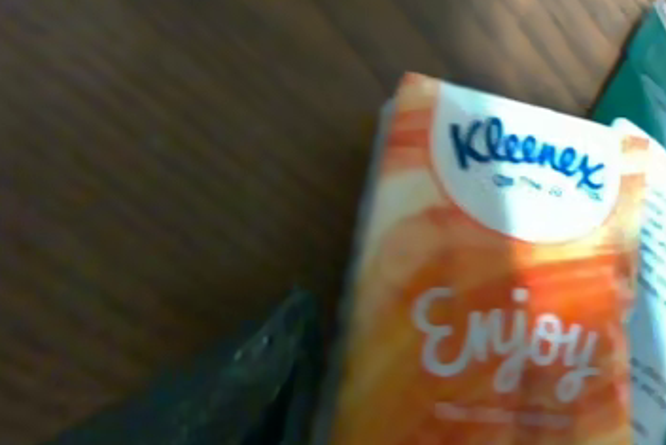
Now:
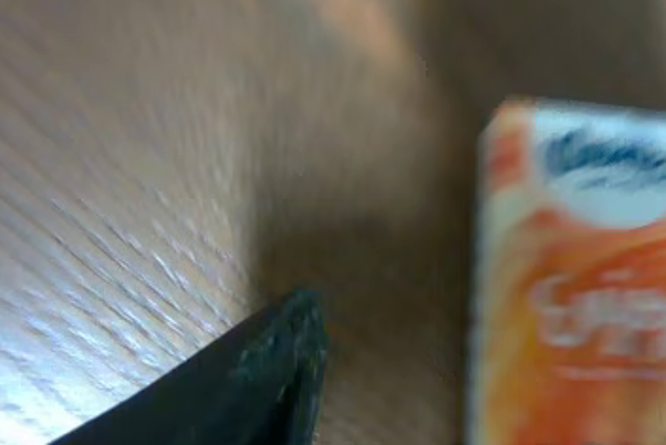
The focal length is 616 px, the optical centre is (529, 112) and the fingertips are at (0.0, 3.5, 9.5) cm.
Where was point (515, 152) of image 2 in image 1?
[418, 132]
